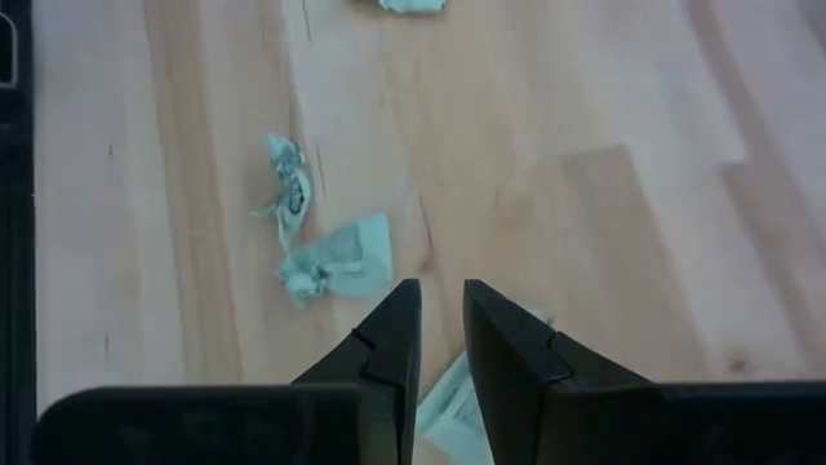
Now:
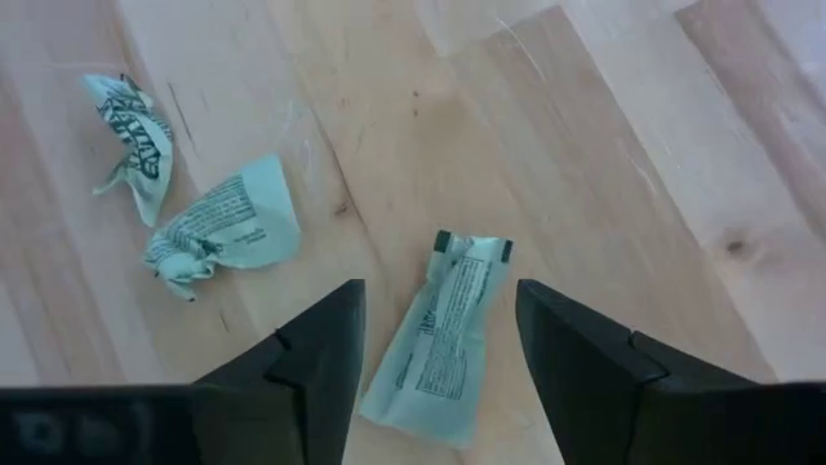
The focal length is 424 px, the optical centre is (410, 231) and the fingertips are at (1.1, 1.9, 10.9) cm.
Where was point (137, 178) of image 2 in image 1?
[283, 212]
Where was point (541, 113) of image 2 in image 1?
[595, 224]
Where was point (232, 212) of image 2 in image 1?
[346, 252]
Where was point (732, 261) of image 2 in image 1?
[734, 376]
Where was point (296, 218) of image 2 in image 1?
[391, 266]
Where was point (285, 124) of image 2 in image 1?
[396, 192]
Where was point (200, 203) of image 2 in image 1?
[324, 240]
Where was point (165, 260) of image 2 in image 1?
[293, 277]
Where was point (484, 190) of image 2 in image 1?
[538, 273]
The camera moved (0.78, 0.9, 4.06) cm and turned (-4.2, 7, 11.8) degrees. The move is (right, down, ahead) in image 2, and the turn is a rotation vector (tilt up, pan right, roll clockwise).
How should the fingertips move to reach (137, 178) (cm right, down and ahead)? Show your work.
In image 1: (283, 212)
Lens distortion: small
Without the rotation = (283, 212) rotated by (4.2, -7, -11.8) degrees = (219, 213)
Disparity in x = 219 - 137 = 82 px
Pixels from centre = 219 - 410 = -191 px
Depth = (focal length × move right - pixels from centre × move ahead) / disparity = (424 × 0.78 - (-191) × 4.06) / 82 = (330.72 - (-775.46)) / 82 = 1106.18 / 82 = 13.5 cm
Right of the camera = (x - centre x) × depth / focal length = (137 - 410) × 13.5 / 424 = -8.7 cm
Down from the camera = (y - centre y) × depth / focal length = (178 - 231) × 13.5 / 424 = -1.7 cm
Offset = (right, down, depth) - fingertips = (-8.7, -1.7, 13.5) - (1.1, 1.9, 10.9) = (-9.8, -3.6, 2.6) cm
Between the fingers? no
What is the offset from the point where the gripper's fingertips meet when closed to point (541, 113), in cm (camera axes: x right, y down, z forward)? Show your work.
In image 1: (595, 224)
Lens distortion: small
Without the rotation = (595, 224) rotated by (4.2, -7, -11.8) degrees = (529, 163)
Disparity in y = 163 - 113 = 50 px
Pixels from centre = 163 - 231 = -68 px
Depth = (focal length × move down - pixels from centre × move ahead) / disparity = (424 × 0.9 - (-68) × 4.06) / 50 = (381.6 - (-276.08)) / 50 = 657.68 / 50 = 13.2 cm
Right of the camera = (x - centre x) × depth / focal length = (541 - 410) × 13.2 / 424 = 4.1 cm
Down from the camera = (y - centre y) × depth / focal length = (113 - 231) × 13.2 / 424 = -3.7 cm
Offset = (right, down, depth) - fingertips = (4.1, -3.7, 13.2) - (1.1, 1.9, 10.9) = (3.0, -5.6, 2.3) cm
Between the fingers? no
